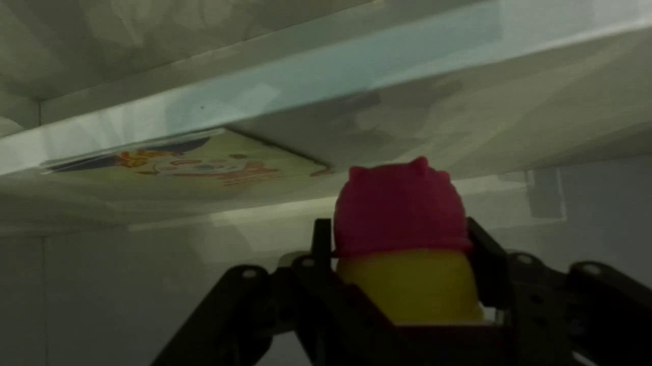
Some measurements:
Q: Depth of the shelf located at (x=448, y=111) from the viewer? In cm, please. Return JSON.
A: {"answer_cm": 17.0}
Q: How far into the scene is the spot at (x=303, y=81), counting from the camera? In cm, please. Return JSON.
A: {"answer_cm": 14.2}
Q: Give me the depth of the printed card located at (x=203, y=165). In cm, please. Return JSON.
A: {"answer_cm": 21.4}
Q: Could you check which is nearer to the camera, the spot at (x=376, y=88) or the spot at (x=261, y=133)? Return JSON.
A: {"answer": "spot at (x=376, y=88)"}
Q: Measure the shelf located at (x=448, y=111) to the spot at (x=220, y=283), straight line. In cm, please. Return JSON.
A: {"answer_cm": 12.2}
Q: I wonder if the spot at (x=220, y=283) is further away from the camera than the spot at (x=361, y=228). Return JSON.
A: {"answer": false}
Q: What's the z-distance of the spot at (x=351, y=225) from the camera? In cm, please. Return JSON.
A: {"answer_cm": 14.7}
